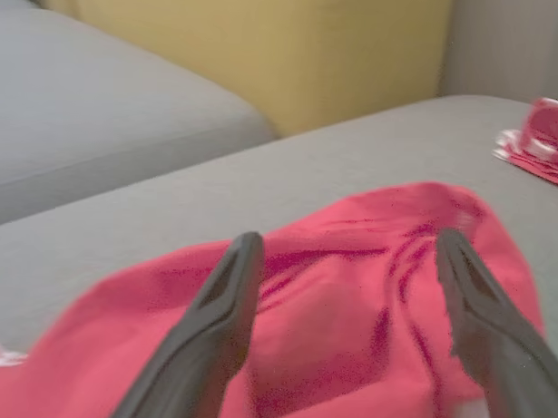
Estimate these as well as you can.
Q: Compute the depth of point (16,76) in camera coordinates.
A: 68.9 centimetres
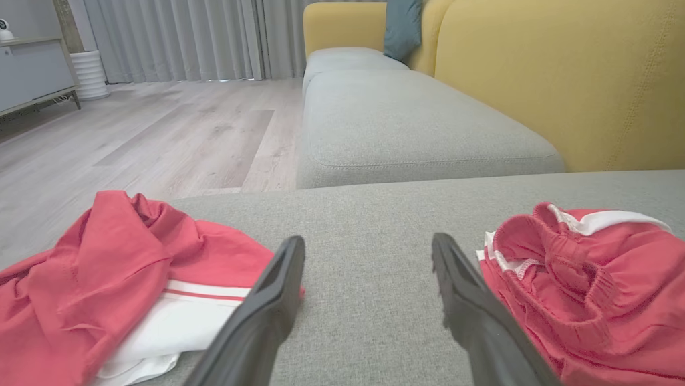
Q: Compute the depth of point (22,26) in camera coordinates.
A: 247.2 centimetres
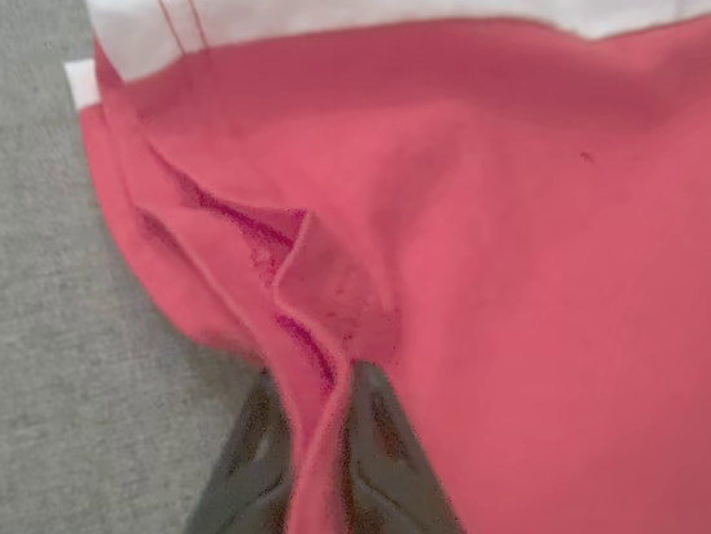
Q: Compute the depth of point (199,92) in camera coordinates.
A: 12.8 centimetres
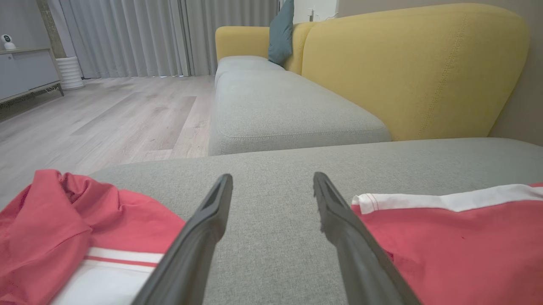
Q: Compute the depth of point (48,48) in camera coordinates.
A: 200.1 centimetres
